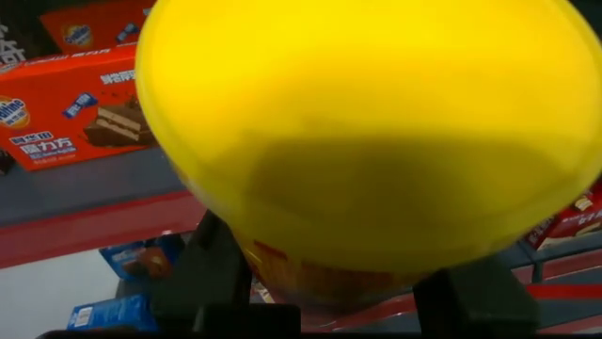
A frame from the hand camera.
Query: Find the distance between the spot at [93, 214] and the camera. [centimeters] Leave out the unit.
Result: 27.1
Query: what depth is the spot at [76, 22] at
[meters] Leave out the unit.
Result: 0.376
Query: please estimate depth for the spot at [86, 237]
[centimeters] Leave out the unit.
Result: 27.4
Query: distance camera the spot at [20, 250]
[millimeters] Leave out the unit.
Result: 271
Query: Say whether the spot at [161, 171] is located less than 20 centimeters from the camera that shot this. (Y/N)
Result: N
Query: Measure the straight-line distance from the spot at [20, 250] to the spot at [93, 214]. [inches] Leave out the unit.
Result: 2.9
